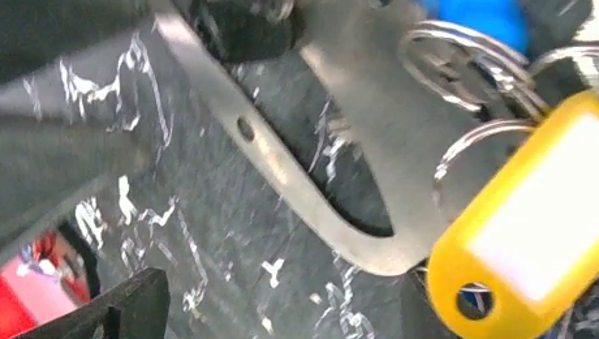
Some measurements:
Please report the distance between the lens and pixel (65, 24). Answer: 174 mm
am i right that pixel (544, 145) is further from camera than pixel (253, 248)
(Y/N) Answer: N
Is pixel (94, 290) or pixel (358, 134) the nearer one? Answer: pixel (358, 134)
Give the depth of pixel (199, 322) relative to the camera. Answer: 274 mm
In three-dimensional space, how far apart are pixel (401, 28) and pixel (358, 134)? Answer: 31 mm
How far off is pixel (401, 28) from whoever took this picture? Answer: 119 mm
